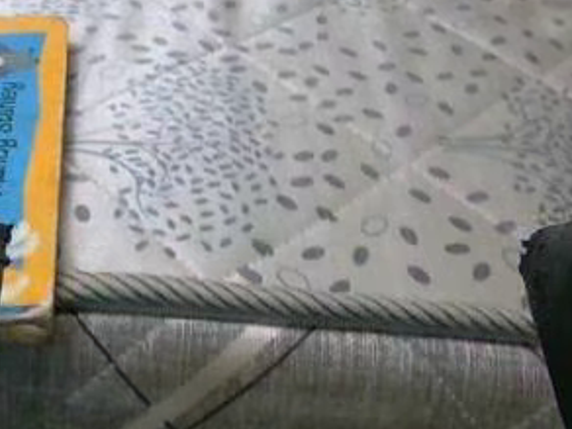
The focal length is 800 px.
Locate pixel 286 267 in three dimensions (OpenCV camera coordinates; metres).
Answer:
(0.000, 0.017, 0.256)

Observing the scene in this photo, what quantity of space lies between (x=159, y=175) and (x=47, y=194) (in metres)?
0.042

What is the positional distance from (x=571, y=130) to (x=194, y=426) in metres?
0.197

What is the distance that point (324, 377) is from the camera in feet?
0.793

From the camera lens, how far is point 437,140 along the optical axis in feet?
1.034

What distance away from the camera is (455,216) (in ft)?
0.936

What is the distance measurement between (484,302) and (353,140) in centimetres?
8.2

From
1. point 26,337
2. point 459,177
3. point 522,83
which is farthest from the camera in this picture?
point 522,83

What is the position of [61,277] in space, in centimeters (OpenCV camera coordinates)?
(-6.8, 1.9, 23.6)

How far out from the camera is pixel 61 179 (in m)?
0.266

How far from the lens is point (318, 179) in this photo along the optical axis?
0.286m

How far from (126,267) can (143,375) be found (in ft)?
0.110

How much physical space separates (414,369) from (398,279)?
0.030 meters

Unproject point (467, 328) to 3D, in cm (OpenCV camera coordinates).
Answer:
(5.4, 3.4, 24.8)

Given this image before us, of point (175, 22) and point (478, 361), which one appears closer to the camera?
point (478, 361)

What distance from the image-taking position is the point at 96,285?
235 millimetres

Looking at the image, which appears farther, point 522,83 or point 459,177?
point 522,83

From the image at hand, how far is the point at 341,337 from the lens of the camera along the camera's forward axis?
0.798 ft

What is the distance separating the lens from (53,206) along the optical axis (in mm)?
246

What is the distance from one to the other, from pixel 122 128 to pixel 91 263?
67 millimetres

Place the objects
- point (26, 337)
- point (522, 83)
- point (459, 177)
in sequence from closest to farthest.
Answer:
point (26, 337) → point (459, 177) → point (522, 83)

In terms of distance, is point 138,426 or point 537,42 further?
point 537,42

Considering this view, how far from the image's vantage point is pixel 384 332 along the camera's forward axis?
246 millimetres
